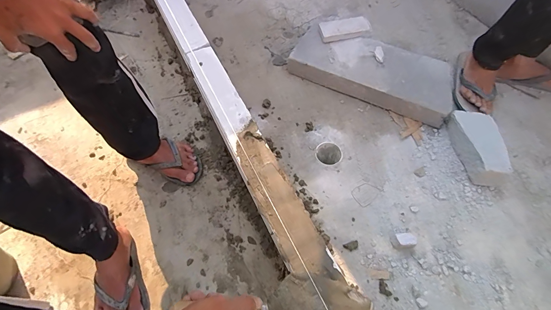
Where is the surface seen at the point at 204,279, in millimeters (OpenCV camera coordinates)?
(-175, 305, 747)

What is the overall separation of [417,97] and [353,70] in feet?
0.693

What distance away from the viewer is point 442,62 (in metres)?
0.955

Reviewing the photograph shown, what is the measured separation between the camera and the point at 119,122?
73.0cm

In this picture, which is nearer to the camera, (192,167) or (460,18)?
(192,167)

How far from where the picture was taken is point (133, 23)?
4.073 ft

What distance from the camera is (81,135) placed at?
38.74 inches

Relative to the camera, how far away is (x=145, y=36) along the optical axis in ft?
3.932

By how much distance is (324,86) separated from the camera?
1.027 meters

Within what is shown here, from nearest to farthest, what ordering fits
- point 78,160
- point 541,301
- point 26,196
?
point 26,196, point 541,301, point 78,160

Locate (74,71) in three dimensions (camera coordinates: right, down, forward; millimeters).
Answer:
(-369, -153, 558)

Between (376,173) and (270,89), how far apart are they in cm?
44.3

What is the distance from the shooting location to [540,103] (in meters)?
0.941

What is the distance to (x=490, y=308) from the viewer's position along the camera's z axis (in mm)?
678

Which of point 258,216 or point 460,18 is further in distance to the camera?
point 460,18

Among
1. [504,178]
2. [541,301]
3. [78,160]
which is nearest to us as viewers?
[541,301]

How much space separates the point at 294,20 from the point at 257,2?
0.201m

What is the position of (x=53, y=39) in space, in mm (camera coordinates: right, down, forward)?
(-338, -176, 465)

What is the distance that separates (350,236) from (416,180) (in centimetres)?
25.1

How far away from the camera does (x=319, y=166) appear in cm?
87.8

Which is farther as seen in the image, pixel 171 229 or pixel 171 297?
pixel 171 229

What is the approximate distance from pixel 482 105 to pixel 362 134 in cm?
35.3

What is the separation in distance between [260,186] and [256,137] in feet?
0.393
